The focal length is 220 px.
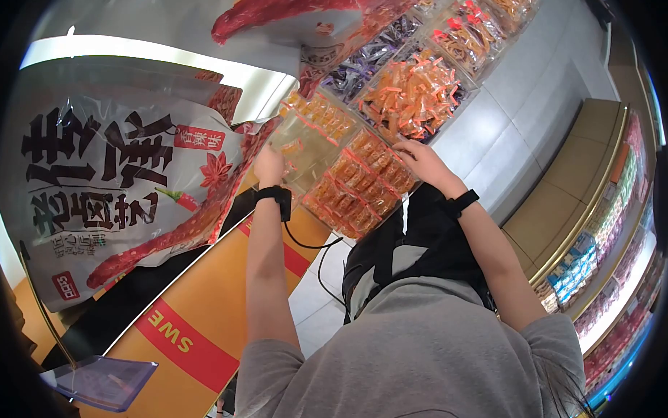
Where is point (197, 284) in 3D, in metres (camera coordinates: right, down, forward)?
(-0.212, 0.120, 0.286)

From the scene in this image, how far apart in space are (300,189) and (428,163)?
416 millimetres

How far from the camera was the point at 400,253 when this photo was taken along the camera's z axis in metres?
0.390

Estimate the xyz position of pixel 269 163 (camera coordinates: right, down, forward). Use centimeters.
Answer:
(-13.2, -9.3, 43.4)

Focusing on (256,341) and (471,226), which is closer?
(256,341)

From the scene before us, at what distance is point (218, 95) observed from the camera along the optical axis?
212mm

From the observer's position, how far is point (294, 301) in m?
1.816

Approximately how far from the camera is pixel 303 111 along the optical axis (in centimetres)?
48.0

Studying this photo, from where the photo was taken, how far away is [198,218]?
206mm

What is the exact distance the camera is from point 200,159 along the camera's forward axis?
0.166 meters

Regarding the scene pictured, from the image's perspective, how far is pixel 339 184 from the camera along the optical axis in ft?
1.871

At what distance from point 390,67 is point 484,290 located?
0.485 metres

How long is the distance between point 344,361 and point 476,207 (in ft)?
0.979

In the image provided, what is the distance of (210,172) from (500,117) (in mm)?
1368

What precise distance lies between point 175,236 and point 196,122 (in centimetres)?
11.8

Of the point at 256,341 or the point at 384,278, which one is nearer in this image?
the point at 256,341

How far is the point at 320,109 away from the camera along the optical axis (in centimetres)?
47.6

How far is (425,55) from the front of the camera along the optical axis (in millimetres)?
398

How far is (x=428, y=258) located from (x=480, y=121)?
41.28 inches

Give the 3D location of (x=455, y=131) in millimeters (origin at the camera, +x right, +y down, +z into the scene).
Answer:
(650, -409, 1007)
